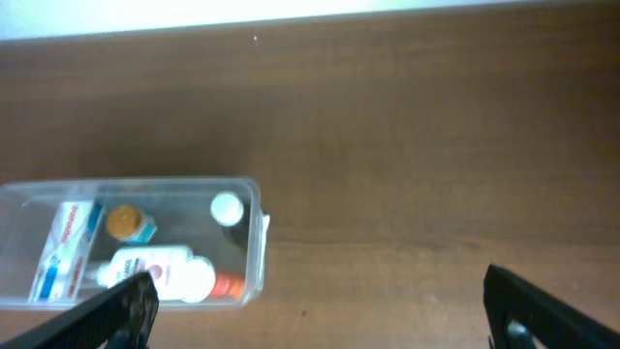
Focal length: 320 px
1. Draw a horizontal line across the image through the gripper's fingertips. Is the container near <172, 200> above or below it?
Above
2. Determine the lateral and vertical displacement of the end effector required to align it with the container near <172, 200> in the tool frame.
Left by 0.174 m, then down by 0.126 m
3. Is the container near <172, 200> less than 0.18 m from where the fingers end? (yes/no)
No
